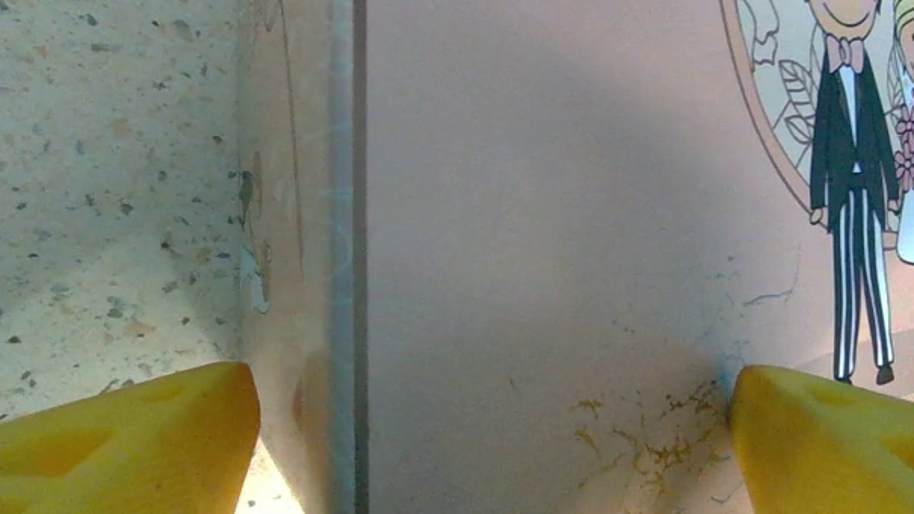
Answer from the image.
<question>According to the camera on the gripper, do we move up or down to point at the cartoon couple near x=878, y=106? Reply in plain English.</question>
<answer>It's up.</answer>
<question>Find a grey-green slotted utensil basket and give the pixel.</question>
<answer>I can't find the grey-green slotted utensil basket in this picture.</answer>
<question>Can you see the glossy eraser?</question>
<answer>No</answer>
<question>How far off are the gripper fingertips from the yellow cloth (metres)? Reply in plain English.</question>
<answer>There isn't a yellow cloth in this view.</answer>
